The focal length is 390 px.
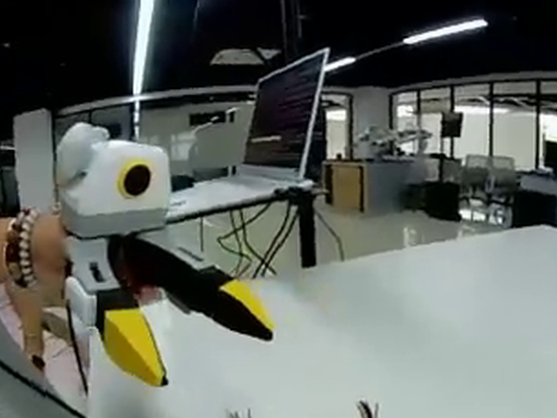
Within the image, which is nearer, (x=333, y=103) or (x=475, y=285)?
(x=475, y=285)

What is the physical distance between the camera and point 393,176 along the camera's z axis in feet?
15.883

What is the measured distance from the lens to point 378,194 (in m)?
4.807

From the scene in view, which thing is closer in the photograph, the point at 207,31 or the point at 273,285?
the point at 273,285

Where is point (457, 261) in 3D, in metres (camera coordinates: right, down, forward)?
(0.344, 0.091, 0.684)

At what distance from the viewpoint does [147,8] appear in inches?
127.17

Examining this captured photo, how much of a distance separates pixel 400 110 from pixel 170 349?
6.095 m

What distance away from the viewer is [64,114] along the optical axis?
529.7cm

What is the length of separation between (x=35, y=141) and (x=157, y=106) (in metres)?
1.967

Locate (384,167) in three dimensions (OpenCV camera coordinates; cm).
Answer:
(132.0, -56.9, 479.3)

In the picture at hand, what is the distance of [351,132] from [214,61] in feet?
7.607

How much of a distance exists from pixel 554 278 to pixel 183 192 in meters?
0.748

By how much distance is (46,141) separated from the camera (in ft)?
16.638

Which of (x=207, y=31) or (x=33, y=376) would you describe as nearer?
(x=33, y=376)

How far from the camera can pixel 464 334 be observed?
0.403 meters

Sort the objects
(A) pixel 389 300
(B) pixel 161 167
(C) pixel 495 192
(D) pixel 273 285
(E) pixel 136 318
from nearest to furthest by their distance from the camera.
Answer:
(E) pixel 136 318 < (B) pixel 161 167 < (A) pixel 389 300 < (D) pixel 273 285 < (C) pixel 495 192

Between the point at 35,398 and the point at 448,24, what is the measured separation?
4896 millimetres

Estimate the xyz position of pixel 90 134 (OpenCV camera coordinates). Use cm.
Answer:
(-14.0, -6.3, 26.4)

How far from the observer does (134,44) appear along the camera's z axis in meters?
4.081

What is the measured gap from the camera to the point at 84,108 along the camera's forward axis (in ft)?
17.710

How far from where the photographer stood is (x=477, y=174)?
15.123 feet

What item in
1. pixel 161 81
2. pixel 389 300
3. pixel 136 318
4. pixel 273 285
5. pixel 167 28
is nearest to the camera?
pixel 136 318

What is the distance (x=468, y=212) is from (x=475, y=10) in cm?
257.2
